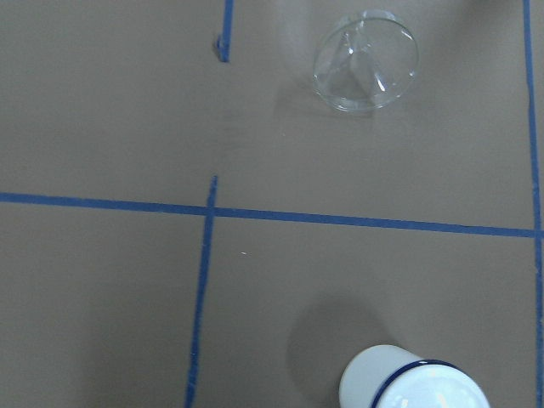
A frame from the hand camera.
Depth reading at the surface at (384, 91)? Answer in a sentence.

The depth is 47.8 cm.

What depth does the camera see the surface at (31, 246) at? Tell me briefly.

About 40.1 cm from the camera.

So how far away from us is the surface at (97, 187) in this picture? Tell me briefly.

Looks like 41.7 cm.

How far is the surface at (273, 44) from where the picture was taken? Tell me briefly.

Approximately 46.6 cm.

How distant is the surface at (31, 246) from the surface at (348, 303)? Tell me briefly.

Estimated: 33.8 cm.

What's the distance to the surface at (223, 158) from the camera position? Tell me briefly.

44.0 cm from the camera.

